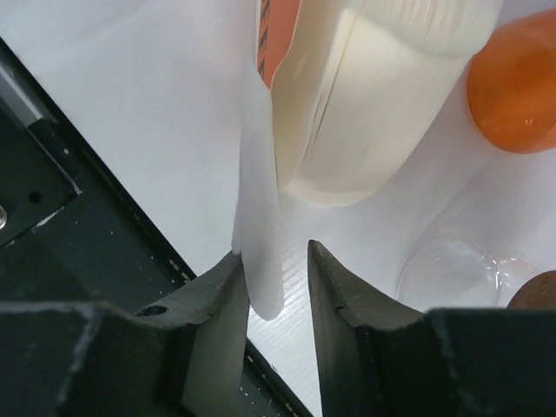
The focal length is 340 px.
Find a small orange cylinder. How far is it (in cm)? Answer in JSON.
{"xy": [512, 74], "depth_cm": 20.1}
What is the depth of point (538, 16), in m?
0.206
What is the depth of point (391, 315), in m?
0.070
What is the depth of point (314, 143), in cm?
13.7
